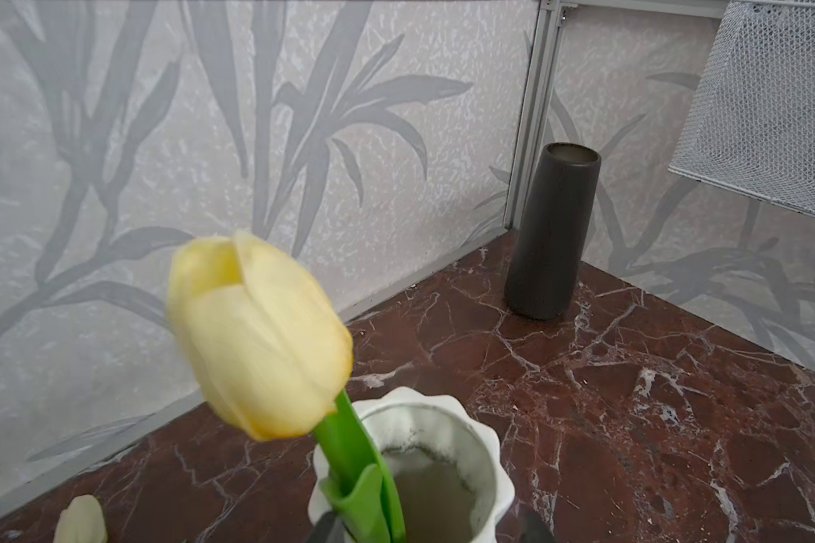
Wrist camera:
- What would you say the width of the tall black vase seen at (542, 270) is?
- 8.2 cm
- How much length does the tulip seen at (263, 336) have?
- About 4.5 cm.
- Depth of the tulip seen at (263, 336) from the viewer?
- That's 8.1 cm.
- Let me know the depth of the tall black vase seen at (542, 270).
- That's 55.8 cm.
